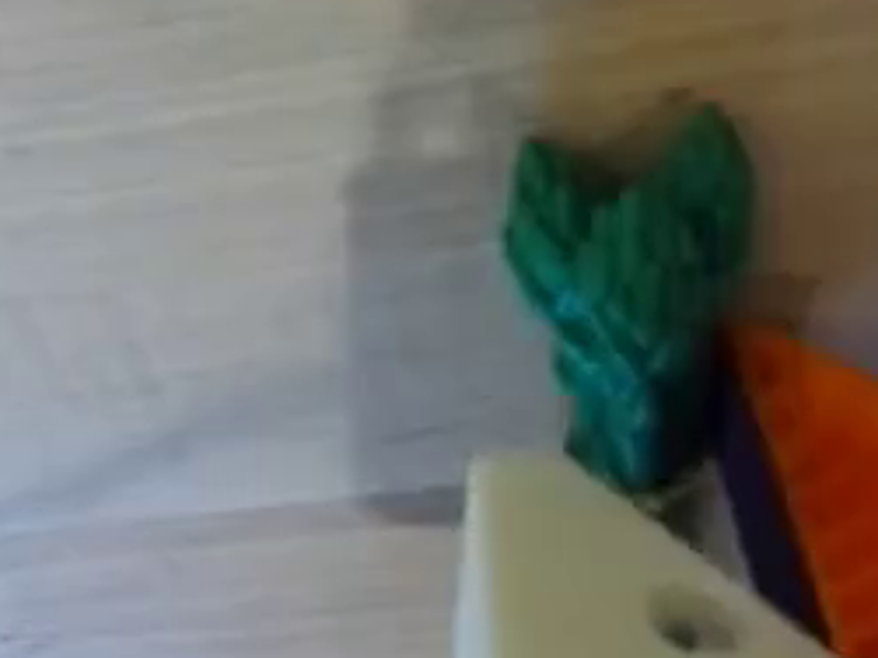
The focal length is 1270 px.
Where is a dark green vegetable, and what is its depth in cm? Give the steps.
Location: (634, 285)
Edge pixels: (623, 183), (681, 475)
Apparent size = sqrt((681 - 623)**2 + (475 - 183)**2) = 298 px
Physical size ~ 4.5 cm
Depth = focal length * physical size / apparent size = 1270 * 4.5 / 298 = 19.2 cm
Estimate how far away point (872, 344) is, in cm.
20.0
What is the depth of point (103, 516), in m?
0.215
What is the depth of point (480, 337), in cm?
19.7
